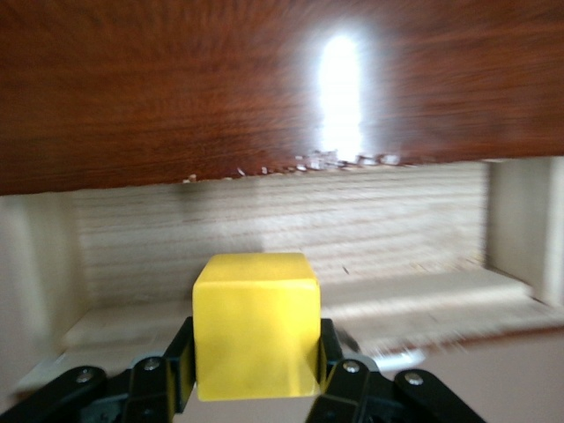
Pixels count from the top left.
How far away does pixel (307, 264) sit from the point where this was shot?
16.2 centimetres
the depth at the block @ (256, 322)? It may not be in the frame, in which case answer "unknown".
13.5 centimetres
